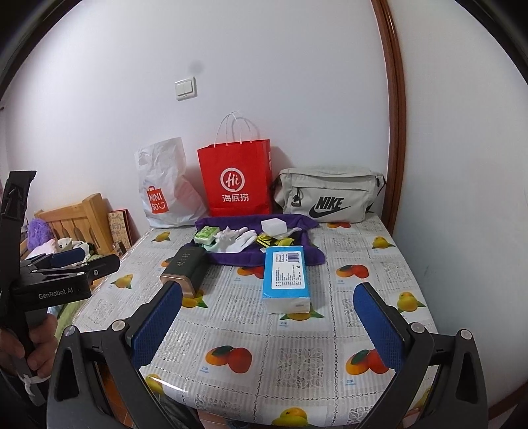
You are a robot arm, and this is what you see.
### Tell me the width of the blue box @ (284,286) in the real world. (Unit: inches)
~3.4 inches

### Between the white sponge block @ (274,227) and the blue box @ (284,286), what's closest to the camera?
the blue box

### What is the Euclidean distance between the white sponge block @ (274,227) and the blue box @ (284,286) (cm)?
~20.2 centimeters

